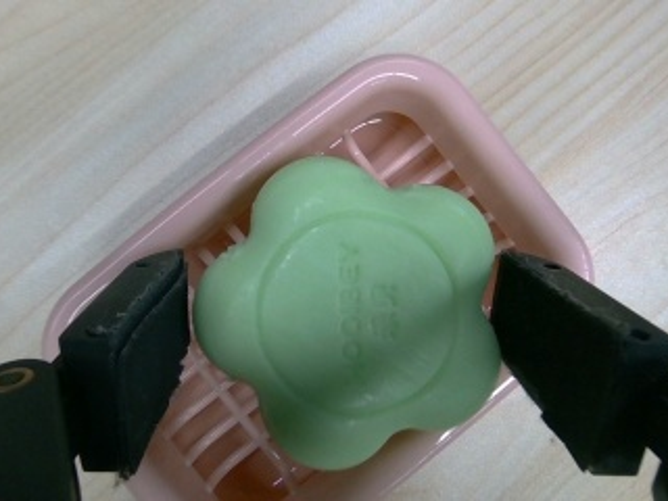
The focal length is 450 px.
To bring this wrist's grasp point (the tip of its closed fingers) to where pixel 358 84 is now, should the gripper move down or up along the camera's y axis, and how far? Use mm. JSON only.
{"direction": "up", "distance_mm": 47}

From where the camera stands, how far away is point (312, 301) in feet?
0.29

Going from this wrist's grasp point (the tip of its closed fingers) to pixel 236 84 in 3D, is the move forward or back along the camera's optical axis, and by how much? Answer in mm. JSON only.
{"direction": "forward", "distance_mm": 23}

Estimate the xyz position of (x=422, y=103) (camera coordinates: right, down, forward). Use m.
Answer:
(0.022, -0.036, 0.114)

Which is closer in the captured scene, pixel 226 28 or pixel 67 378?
pixel 67 378

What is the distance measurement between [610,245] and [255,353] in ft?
0.40

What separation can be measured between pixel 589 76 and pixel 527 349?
106 mm

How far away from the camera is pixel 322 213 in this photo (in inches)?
3.53

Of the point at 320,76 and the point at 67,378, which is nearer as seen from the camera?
the point at 67,378

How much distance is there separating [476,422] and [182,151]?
4.86 inches

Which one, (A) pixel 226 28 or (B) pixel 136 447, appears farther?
(A) pixel 226 28

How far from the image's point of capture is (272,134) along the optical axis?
11.0 cm

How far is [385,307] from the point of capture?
0.292ft

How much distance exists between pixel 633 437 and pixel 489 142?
0.07 m

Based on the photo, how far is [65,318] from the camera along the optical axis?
8.8 centimetres

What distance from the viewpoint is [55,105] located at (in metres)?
0.13

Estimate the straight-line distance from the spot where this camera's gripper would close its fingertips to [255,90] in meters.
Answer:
0.07

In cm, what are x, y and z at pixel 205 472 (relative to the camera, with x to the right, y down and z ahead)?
(-3.4, 5.9, 11.7)

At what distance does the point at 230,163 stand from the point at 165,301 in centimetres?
4.4

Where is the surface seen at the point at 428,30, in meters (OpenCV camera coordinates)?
(0.029, -0.069, 0.143)

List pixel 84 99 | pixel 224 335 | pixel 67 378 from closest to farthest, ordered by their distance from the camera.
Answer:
pixel 67 378, pixel 224 335, pixel 84 99

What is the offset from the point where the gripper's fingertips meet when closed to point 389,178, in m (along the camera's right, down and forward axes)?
(0.014, -0.028, 0.015)

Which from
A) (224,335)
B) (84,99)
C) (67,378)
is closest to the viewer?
(67,378)

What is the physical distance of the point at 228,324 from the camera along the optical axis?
88 millimetres

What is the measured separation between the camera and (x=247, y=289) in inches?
3.47

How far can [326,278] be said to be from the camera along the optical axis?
0.09 m

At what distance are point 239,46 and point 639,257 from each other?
0.467 feet
